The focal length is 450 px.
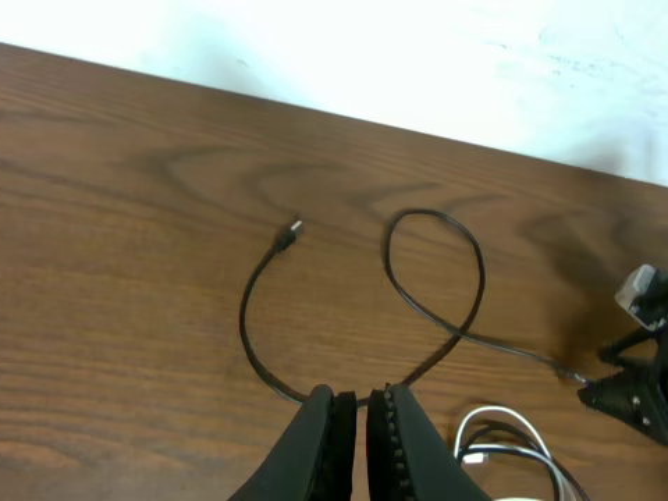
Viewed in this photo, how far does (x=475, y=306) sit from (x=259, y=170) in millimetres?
257

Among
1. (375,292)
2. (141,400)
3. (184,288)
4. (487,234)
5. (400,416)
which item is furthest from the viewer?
(487,234)

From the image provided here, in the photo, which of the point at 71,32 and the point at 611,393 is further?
the point at 71,32

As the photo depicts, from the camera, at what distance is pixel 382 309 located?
1.413 feet

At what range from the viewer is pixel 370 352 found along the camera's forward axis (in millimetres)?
413

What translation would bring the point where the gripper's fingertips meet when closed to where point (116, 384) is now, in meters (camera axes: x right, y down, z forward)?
(-0.171, 0.069, 0.260)

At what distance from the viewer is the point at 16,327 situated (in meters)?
0.35

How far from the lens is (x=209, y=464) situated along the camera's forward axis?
0.35m

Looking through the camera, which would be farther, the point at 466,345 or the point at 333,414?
the point at 466,345

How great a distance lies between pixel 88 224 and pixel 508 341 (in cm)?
40.7

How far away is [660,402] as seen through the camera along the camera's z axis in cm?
33.4

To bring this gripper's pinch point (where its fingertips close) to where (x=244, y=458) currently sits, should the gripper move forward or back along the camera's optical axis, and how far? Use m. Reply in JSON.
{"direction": "forward", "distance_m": 0.263}

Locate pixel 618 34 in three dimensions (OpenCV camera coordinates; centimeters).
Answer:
(25.0, -19.1, 38.0)

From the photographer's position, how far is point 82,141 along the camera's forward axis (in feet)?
1.37

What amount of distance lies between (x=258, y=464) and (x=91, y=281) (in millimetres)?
199

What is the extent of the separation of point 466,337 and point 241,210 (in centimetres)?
25.1

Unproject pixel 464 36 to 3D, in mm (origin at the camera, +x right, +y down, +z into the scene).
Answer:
(116, -190, 393)

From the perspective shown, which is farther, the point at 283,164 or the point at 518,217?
the point at 518,217

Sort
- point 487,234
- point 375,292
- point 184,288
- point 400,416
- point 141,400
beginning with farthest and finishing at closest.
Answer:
point 487,234, point 375,292, point 184,288, point 141,400, point 400,416

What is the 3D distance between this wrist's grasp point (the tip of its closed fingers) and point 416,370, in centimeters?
33.9

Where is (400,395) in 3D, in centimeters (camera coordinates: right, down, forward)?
(1.3, 2.8, 8.6)

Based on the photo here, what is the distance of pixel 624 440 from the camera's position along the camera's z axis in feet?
1.46

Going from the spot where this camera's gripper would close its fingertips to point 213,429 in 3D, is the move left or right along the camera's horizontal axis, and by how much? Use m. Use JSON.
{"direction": "left", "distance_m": 0.099}

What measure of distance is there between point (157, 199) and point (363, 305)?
0.690 ft

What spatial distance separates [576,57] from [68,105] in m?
0.47

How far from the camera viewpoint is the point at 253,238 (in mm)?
424

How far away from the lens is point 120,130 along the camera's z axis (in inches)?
16.91
